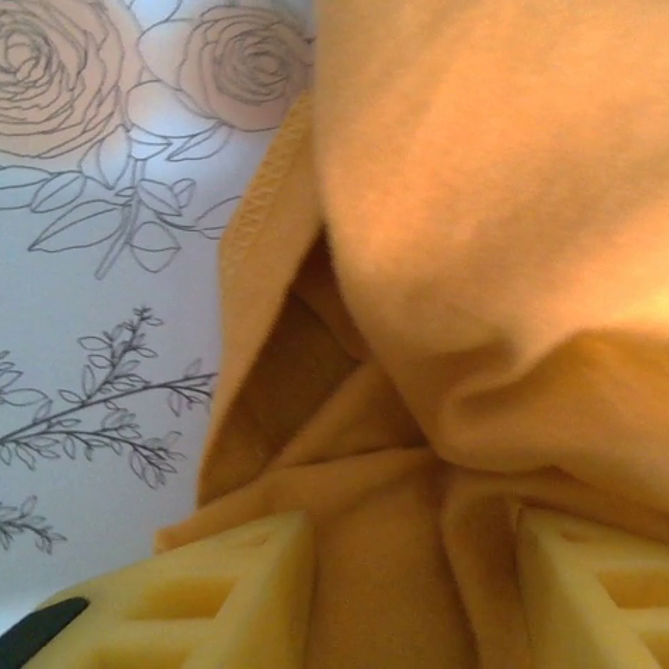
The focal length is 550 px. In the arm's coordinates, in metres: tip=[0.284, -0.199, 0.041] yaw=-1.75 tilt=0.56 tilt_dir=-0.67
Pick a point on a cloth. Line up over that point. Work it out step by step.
Cloth: at (536, 247)
Where the gripper would land: (414, 530)
Error right in the image ≈ 0.012 m
Error up in the image ≈ 0.046 m
Image right, in the arm's axes = (cos(yaw), sin(yaw)) = (cos(-1.75), sin(-1.75)) = (-0.178, -0.984)
Image up, in the arm's axes = (-sin(yaw), cos(yaw)) = (0.984, -0.178)
Move = error right · image right + error up · image up = 0.012 · (-0.178, -0.984) + 0.046 · (0.984, -0.178) = (0.043, -0.020) m
New position = tip + move = (0.284, -0.199) + (0.043, -0.020) = (0.327, -0.219) m
Length of the move = √(0.043² + (-0.020)²) = 0.047 m
Lined up already (within 0.02 m)? 0.047 ≥ 0.02, so no
